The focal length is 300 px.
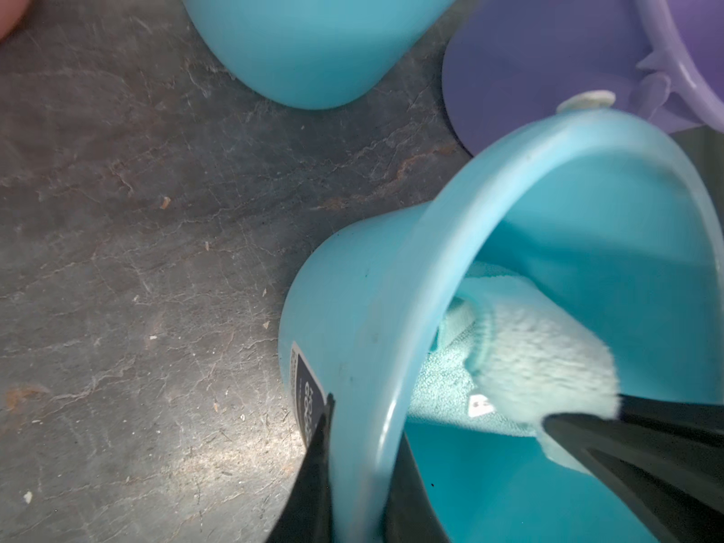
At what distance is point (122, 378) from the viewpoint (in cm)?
20.6

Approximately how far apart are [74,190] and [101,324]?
84mm

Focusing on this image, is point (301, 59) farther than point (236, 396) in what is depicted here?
No

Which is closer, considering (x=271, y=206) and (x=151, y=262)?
(x=151, y=262)

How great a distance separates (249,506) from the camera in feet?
0.779

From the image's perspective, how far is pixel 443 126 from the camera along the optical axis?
1.042 ft

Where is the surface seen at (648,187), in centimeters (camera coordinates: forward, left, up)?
(12.8, -12.0, 3.3)

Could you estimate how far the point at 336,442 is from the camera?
0.068m

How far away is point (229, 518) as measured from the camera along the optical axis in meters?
0.232

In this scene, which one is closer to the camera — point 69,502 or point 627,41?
point 627,41

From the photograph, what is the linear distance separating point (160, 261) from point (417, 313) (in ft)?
0.716

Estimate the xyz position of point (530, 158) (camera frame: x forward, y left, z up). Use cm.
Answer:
(7.9, -4.4, 2.8)

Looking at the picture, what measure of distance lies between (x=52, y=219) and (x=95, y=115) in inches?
2.80

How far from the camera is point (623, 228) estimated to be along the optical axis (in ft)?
0.503

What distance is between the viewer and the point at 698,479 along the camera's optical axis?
0.103 metres

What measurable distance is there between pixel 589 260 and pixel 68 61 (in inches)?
13.75

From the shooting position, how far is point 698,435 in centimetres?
11.0
